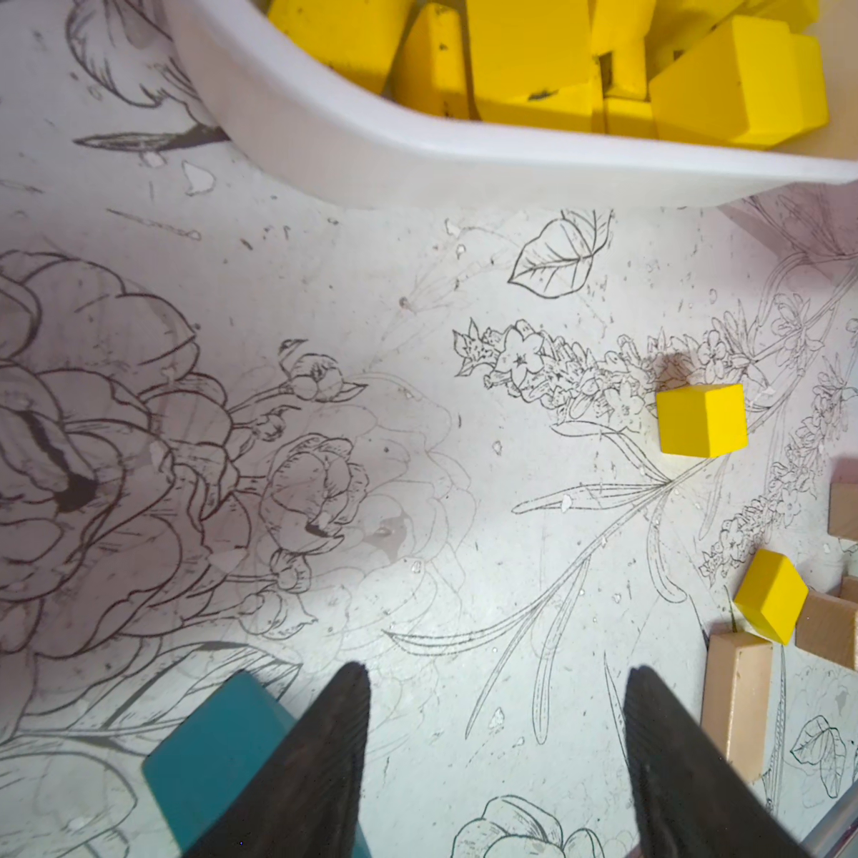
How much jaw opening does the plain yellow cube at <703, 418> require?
Around 1.4 in, I'd say.
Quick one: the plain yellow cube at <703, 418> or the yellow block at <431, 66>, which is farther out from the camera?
The plain yellow cube is deeper.
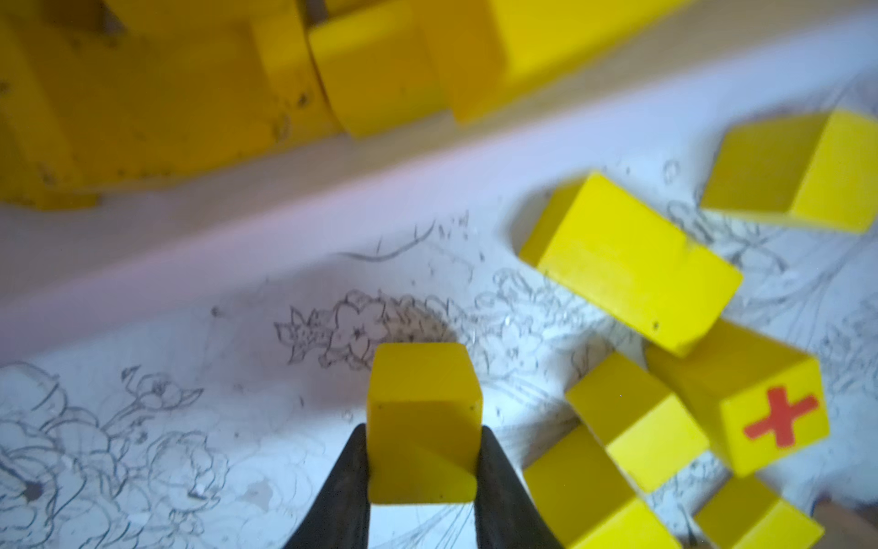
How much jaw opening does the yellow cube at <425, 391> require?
Around 1.1 in, I'd say.
